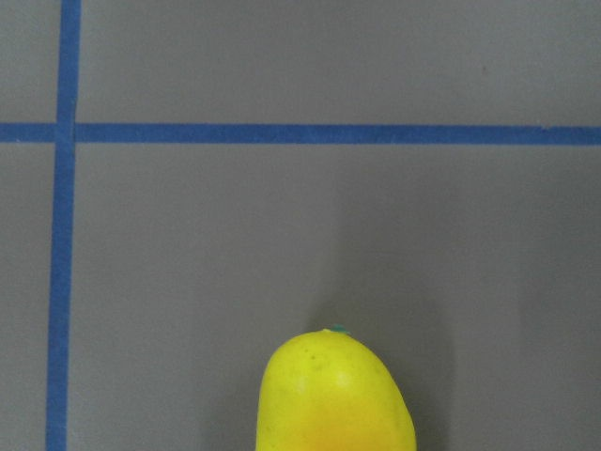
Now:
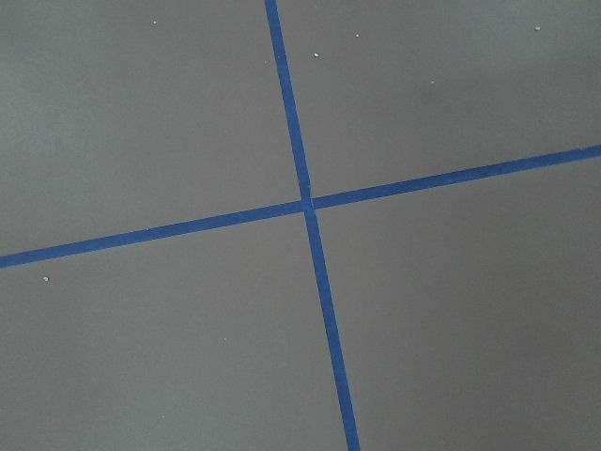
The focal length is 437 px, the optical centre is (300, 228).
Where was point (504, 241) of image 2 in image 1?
[383, 255]
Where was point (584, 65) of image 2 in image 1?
out of view
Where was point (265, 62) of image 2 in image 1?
out of view
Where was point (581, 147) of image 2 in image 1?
[545, 122]
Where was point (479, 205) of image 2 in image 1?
[354, 185]
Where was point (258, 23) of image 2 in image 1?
out of view
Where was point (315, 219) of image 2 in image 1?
[71, 156]
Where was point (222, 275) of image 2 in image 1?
out of view
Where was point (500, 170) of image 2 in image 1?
[401, 133]
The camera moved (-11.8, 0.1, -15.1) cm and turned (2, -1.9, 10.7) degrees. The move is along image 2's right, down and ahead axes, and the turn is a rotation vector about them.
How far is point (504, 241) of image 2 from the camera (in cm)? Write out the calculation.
In image 1: (383, 255)
Lens distortion: small
With the camera's turn undone = (383, 255) rotated by (-2, 1.9, -10.7) degrees = (403, 253)
Parallax in x = 403 − 504 = -101 px
Pixels from centre = 403 − 300 = 103 px
Depth = (focal length × move right − pixels from centre × move ahead) ÷ parallax = (437 × (-11.8) − 103 × (-15.1)) ÷ (-101) = (-5156.6 − (-1555.3)) ÷ (-101) = -3601.3 ÷ (-101) = 35.7 cm
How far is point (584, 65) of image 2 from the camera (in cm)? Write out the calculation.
In image 1: out of view, so can't triangulate
Depth by eye ≈ 36.6 cm
